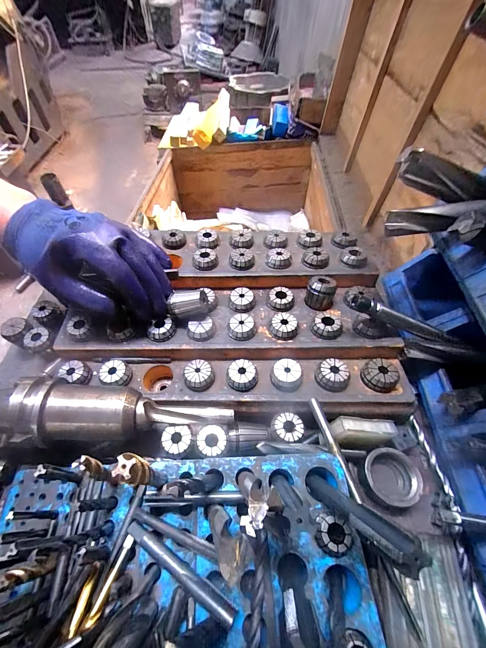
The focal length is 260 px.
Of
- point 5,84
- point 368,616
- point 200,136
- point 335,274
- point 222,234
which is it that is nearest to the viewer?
point 368,616

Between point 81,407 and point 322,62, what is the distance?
4.399ft

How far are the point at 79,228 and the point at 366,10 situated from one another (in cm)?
103.8

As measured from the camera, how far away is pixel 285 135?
101.8 centimetres

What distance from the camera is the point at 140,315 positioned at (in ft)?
0.915

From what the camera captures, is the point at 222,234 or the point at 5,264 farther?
the point at 5,264

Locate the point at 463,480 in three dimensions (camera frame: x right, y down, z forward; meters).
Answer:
(0.193, 0.141, 0.239)

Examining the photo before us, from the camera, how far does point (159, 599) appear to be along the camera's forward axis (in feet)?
0.551

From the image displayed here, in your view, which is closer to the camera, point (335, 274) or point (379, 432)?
point (379, 432)

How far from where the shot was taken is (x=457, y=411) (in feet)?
0.811

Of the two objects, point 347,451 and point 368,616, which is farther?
point 347,451

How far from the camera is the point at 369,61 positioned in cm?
78.7

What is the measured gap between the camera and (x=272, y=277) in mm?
327

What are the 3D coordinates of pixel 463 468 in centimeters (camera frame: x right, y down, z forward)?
(19.4, 13.0, 24.0)

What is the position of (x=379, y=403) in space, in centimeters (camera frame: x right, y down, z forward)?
(12.9, 7.8, 25.8)

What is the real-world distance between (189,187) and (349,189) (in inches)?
26.78

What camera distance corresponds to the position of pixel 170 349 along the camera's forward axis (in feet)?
0.927

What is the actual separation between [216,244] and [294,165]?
35.02 inches

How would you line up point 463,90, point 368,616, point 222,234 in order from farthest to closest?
point 463,90 > point 222,234 > point 368,616

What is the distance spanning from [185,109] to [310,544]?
5.000 ft

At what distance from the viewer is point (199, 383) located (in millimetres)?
259

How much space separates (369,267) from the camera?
32.9 cm

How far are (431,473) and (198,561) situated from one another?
234 mm
